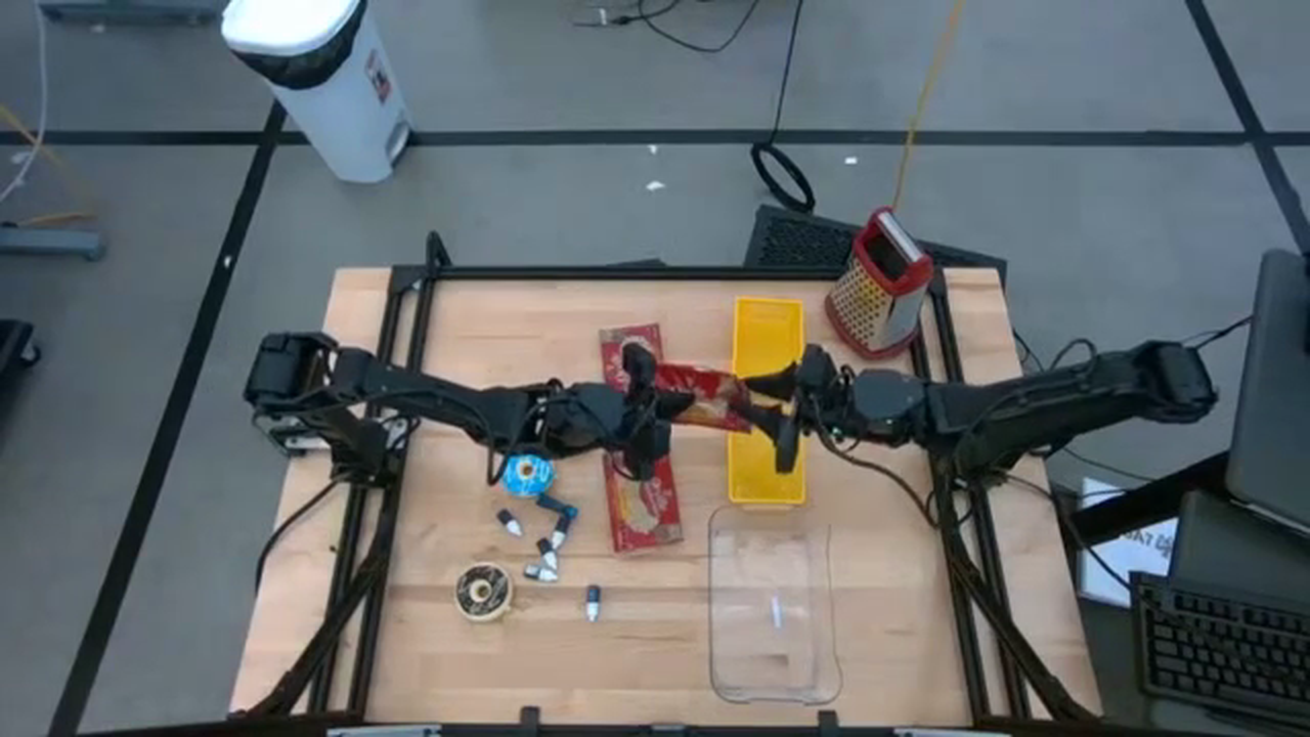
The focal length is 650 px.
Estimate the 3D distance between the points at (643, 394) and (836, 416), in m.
0.234
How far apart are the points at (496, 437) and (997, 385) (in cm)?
57.3
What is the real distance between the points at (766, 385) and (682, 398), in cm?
11.0
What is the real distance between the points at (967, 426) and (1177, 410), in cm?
20.3
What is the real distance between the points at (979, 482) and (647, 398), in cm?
48.4
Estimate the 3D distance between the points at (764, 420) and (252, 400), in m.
0.567
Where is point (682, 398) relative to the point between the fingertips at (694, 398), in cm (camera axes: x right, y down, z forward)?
-1.8, -0.1, -2.5
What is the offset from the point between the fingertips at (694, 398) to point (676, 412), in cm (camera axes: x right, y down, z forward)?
-2.6, 1.8, -2.2
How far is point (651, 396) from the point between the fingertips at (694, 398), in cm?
8.2
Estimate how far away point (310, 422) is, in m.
0.780
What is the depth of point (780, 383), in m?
0.826
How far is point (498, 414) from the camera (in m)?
0.743
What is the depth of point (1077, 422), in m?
0.790
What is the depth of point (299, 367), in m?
0.691
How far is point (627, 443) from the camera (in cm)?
79.7
